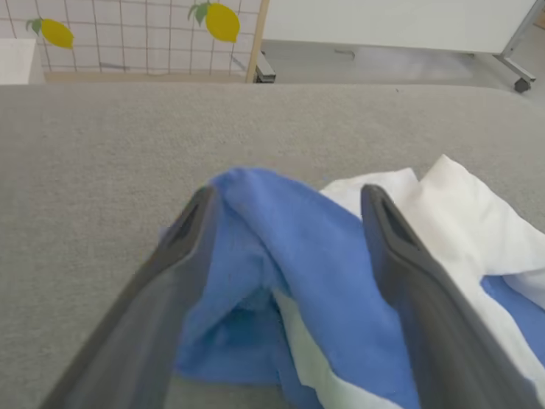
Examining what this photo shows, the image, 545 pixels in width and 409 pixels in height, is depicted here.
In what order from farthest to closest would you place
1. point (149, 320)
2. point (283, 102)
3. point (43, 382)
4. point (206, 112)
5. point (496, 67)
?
point (496, 67) > point (283, 102) > point (206, 112) > point (43, 382) > point (149, 320)

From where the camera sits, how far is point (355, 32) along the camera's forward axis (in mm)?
1155

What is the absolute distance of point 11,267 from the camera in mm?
190

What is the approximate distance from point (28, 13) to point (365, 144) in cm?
70.4

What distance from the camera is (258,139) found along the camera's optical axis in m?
0.308

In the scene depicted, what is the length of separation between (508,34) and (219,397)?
1.758 metres

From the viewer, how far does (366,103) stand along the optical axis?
0.405 m

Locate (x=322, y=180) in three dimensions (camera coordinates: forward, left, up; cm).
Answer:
(29.3, -4.1, 2.0)

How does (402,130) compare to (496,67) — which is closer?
(402,130)

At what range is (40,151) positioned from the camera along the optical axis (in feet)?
0.796

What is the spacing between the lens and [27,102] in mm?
272

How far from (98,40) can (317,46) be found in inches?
30.51

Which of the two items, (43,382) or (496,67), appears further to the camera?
(496,67)

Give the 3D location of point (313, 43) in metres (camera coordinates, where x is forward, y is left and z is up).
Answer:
(1.146, -0.135, 0.532)

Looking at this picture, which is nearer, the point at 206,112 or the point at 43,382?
the point at 43,382

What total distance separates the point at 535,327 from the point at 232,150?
9.94 inches

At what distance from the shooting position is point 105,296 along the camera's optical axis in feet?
0.634

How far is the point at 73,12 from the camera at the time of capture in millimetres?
675

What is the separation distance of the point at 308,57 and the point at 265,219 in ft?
3.916

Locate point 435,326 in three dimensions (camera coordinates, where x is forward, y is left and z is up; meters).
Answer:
(0.066, -0.030, -0.022)

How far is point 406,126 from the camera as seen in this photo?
0.392m

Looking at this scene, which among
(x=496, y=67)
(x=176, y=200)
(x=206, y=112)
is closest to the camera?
(x=176, y=200)

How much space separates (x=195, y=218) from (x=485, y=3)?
1.573 m
